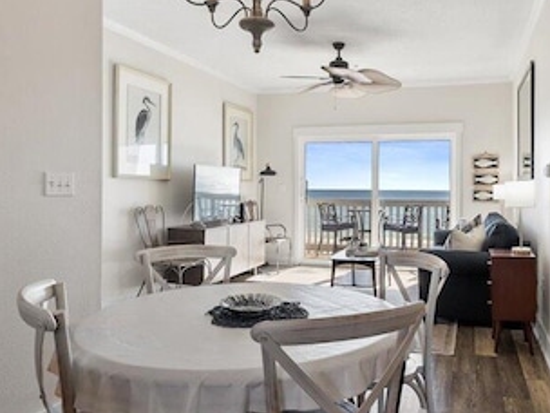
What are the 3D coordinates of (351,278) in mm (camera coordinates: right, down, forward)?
(988, 881, 6203)

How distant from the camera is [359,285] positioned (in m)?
5.85

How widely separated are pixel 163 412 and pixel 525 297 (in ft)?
9.57

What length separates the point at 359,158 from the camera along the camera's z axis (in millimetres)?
7443

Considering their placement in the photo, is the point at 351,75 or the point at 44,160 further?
the point at 351,75

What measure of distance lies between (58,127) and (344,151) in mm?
5412

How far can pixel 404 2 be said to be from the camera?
151 inches

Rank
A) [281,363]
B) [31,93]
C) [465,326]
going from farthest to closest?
[465,326] > [31,93] > [281,363]

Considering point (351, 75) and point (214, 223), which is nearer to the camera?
point (351, 75)

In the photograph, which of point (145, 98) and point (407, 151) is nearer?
point (145, 98)

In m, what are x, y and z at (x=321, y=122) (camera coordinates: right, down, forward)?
(0.73, -1.25, 7.43)

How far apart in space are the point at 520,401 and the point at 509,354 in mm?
825

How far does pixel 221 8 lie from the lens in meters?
4.28

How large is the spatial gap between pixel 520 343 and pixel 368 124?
4235 mm

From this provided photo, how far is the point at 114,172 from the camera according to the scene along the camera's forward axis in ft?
16.4

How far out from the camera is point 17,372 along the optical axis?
2.40 meters

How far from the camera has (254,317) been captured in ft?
5.42

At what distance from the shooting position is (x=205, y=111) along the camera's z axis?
646cm

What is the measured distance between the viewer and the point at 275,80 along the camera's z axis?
6.95 meters

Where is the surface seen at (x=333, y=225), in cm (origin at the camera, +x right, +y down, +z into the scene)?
(87, 26, 708)

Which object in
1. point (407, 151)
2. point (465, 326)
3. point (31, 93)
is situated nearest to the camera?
point (31, 93)

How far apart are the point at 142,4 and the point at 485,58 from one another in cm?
364

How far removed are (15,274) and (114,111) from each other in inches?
114
